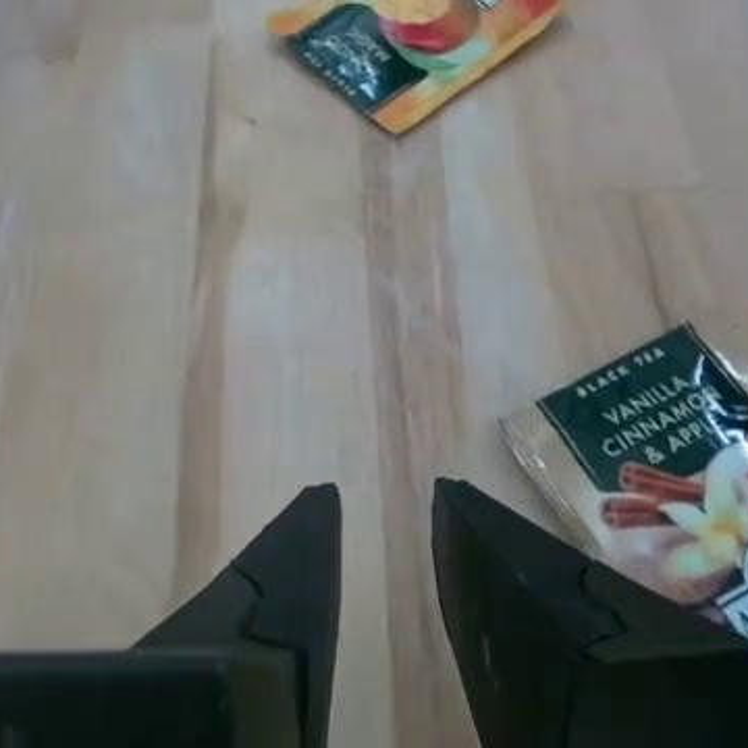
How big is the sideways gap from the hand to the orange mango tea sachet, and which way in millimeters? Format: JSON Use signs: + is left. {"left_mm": -14}
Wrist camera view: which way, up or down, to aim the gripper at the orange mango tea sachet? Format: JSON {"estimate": "up"}
